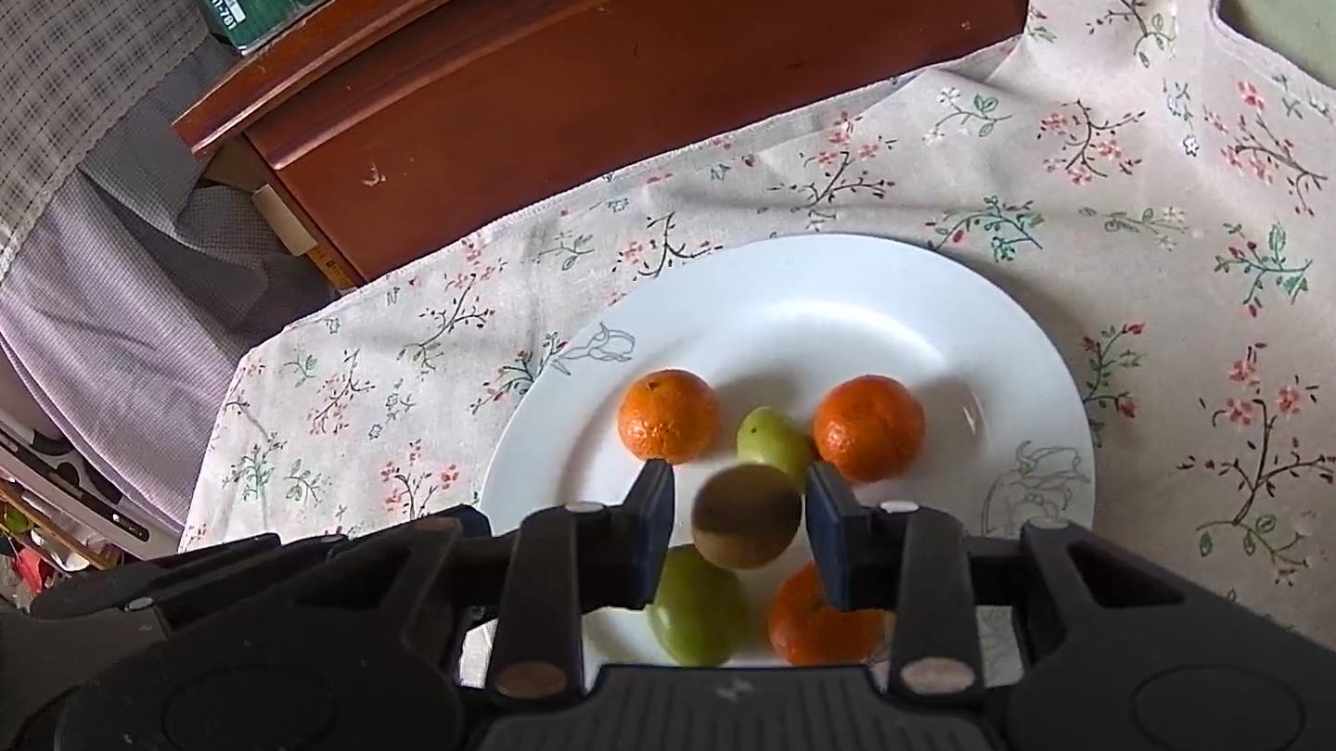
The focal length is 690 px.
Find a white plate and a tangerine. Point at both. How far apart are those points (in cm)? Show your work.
White plate: pixel (776, 321), depth ≈ 26.0 cm
Tangerine: pixel (868, 421), depth ≈ 19.3 cm
Offset across the image ≈ 3.6 cm
Depth offset = 26.0 - 19.3 = 6.7 cm
Distance = √(offset across the image² + depth offset²) = √(3.6² + 6.7²) = 7.6 cm
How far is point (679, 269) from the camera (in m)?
0.283
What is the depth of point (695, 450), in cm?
22.2
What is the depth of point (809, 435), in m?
0.224
